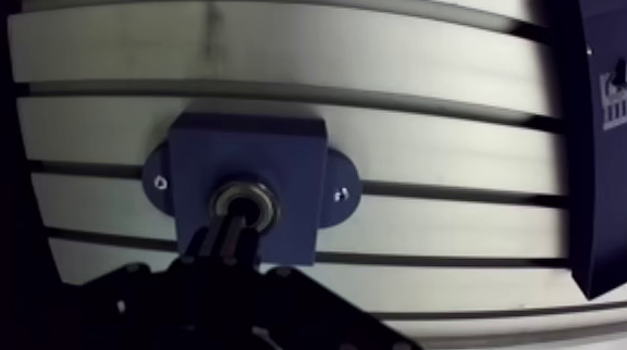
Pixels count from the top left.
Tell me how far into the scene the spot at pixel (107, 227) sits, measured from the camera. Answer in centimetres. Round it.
Its depth is about 24 cm.
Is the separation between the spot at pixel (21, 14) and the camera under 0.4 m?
Yes
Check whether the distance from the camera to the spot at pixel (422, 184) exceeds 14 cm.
Yes
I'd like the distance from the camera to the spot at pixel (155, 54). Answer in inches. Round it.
Depth: 8 in.
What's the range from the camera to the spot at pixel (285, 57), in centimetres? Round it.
I'd say 20 cm.
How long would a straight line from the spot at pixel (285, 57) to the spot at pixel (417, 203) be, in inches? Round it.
Just about 4 in.
